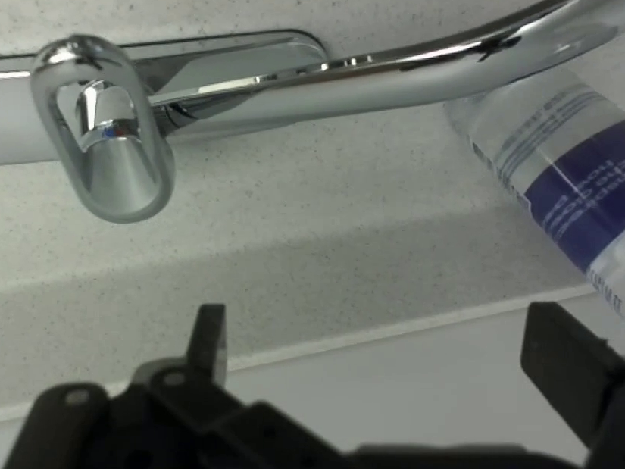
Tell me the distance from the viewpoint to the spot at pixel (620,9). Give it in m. 0.198 metres
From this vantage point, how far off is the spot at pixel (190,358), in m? 0.124 metres
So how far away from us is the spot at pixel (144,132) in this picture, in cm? 21.4 centimetres
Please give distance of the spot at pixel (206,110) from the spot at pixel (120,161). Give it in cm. 5.6 centimetres
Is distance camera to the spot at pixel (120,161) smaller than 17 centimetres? No
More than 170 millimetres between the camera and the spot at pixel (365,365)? Yes
